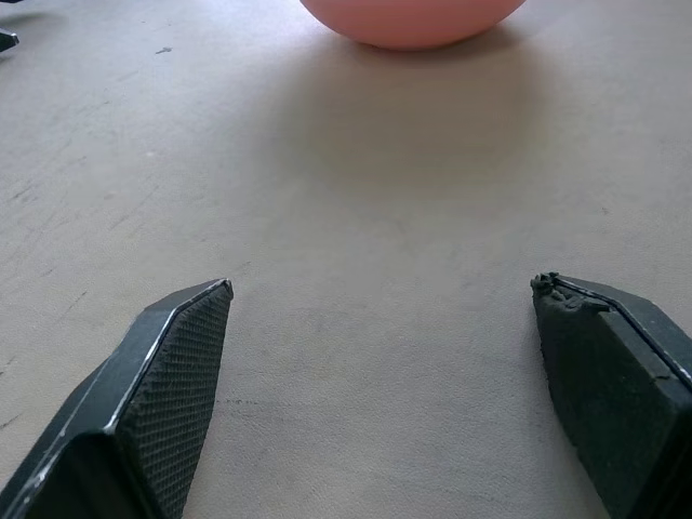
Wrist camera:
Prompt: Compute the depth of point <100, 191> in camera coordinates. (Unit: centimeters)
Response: around 15.1cm

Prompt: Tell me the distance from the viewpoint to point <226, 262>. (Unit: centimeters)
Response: around 12.1cm

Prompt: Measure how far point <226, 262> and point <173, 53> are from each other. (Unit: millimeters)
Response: around 146mm

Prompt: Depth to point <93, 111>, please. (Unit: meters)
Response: around 0.187m

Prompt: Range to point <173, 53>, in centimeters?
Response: around 21.1cm

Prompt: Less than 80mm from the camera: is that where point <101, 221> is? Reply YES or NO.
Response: NO

